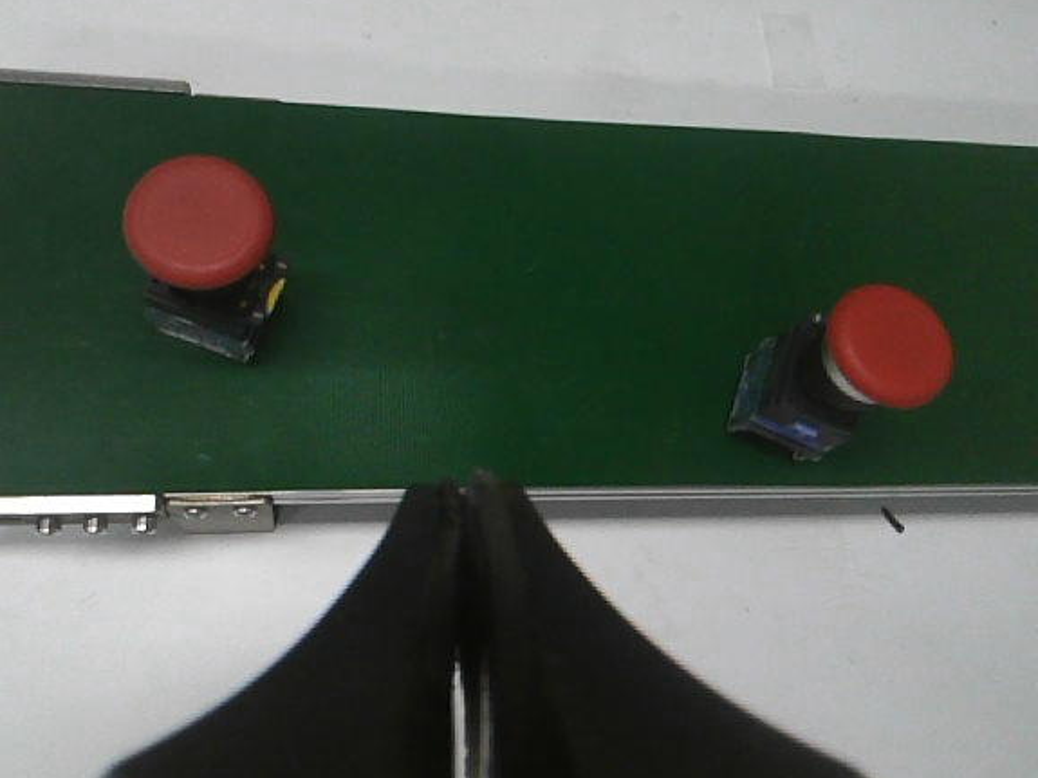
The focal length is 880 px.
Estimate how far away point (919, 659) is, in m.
0.38
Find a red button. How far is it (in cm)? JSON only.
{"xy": [197, 215], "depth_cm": 24.5}
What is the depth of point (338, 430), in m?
0.30
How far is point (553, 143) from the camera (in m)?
0.35
